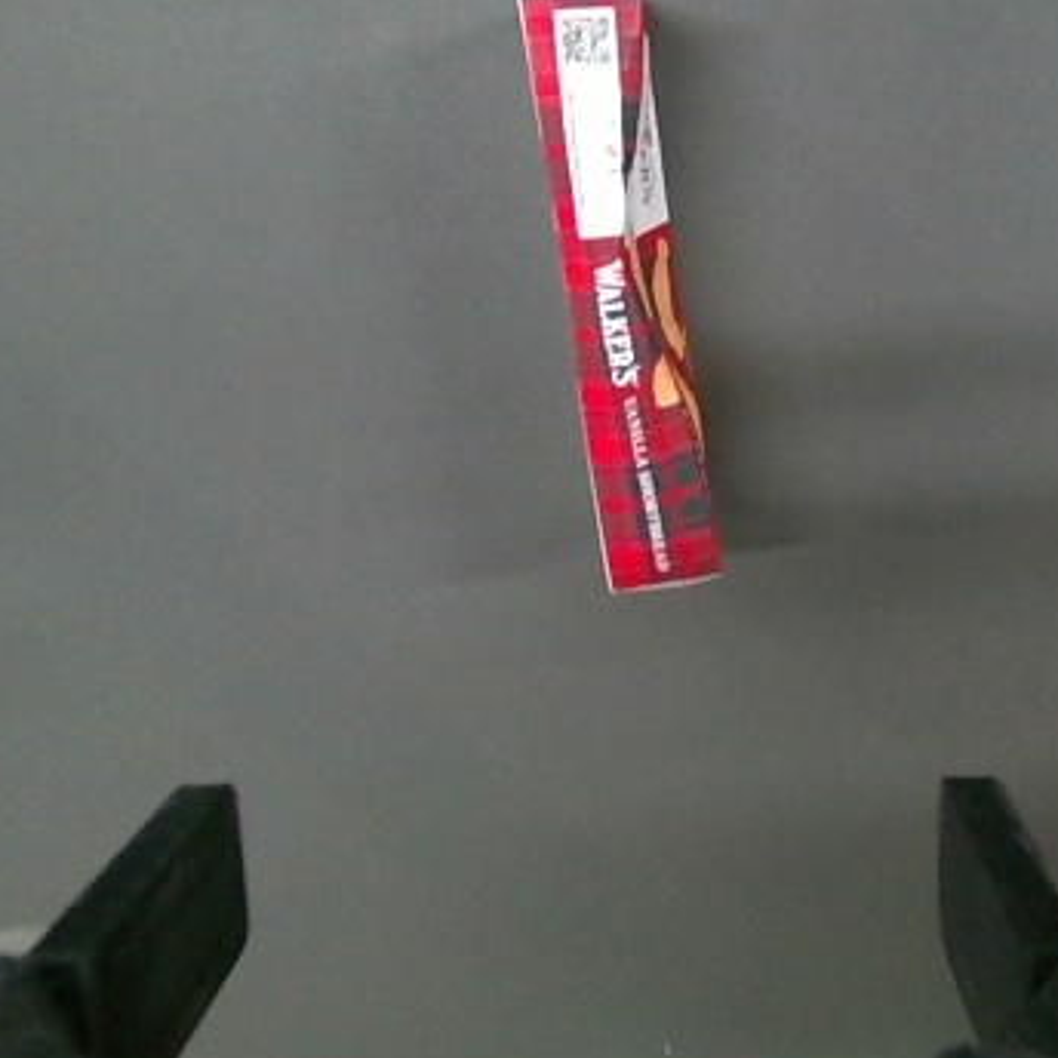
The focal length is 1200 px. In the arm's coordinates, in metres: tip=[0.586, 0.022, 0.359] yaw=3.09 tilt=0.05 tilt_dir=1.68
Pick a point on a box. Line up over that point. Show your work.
Box: at (628, 324)
Where the gripper would land: (625, 385)
Error right in the picture ~ 0.002 m
Error up in the picture ~ 0.023 m
Picture right, in the arm's axes = (cos(yaw), sin(yaw)) = (cos(3.09), sin(3.09)) = (-0.999, 0.052)
Picture up, in the arm's axes = (-sin(yaw), cos(yaw)) = (-0.052, -0.999)
Move = error right * picture right + error up * picture up = 0.002 * (-0.999, 0.052) + 0.023 * (-0.052, -0.999) = (-0.003, -0.023) m
Target = tip + move = (0.586, 0.022) + (-0.003, -0.023) = (0.583, -0.001) m
Length of the move = sqrt((-0.003)**2 + (-0.023)**2) = 0.023 m
Lined up before moving (within 0.02 m)? 0.023 >= 0.02, so no
